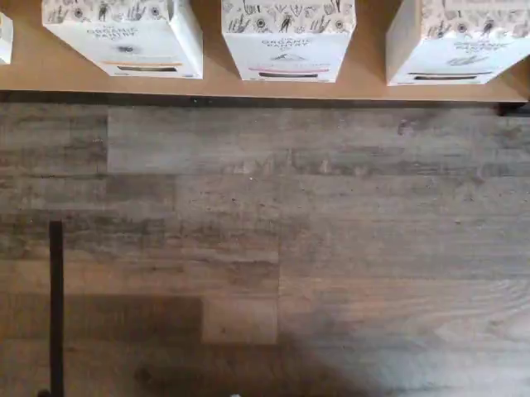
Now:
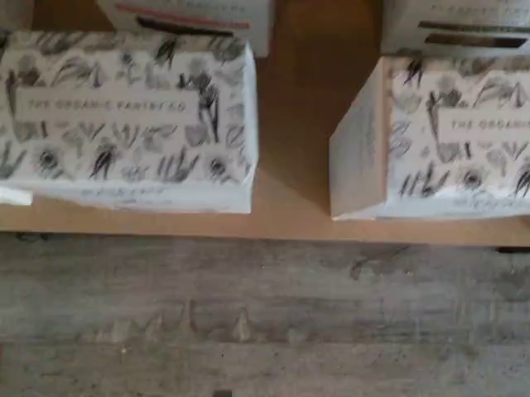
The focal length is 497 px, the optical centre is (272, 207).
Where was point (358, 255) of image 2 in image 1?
[402, 118]
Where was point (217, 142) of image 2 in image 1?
[339, 12]
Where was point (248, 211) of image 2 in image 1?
[334, 81]
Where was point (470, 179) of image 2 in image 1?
[461, 28]
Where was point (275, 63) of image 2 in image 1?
out of view
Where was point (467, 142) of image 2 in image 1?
[459, 10]
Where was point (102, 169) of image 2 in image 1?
[285, 27]
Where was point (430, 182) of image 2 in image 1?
[441, 29]
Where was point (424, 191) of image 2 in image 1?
[439, 34]
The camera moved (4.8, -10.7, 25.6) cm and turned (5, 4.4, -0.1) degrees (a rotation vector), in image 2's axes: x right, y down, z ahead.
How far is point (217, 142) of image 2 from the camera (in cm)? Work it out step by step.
Same point in image 1: (339, 12)
Lens distortion: small
Corrected for the turn = (339, 12) rotated by (-5, -4.4, 0.1) degrees = (299, 62)
Disparity in x = 299 - 217 = 82 px
Pixels from centre = 299 - 272 = 27 px
Depth = (focal length * move right - pixels from centre * move ahead) / disparity = (497 * 4.8 - 27 * 25.6) / 82 = (2385.6 - 691.2) / 82 = 1694.4 / 82 = 20.7 cm
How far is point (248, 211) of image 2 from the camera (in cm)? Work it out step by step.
Same point in image 1: (334, 81)
Lens distortion: small
Corrected for the turn = (334, 81) rotated by (-5, -4.4, 0.1) degrees = (295, 127)
Disparity in y = 127 - 211 = -84 px
Pixels from centre = 127 - 207 = -80 px
Depth = (focal length * move down - pixels from centre * move ahead) / disparity = (497 * (-10.7) - (-80) * 25.6) / (-84) = (-5317.9 - (-2048)) / (-84) = -3269.9 / (-84) = 38.9 cm
